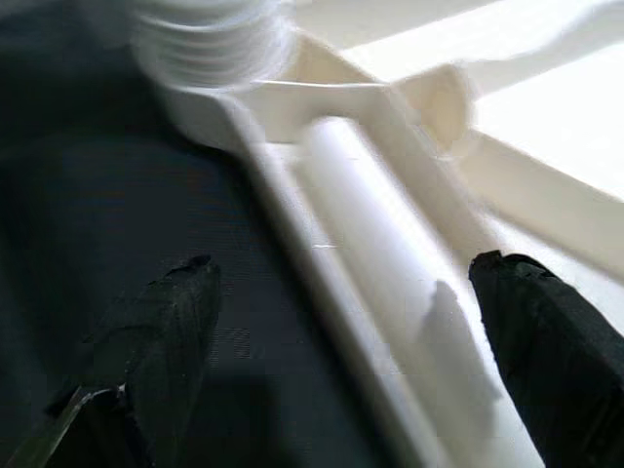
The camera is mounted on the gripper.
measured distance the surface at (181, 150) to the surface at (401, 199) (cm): 9.7
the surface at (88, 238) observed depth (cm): 15.3
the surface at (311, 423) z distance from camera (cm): 13.0
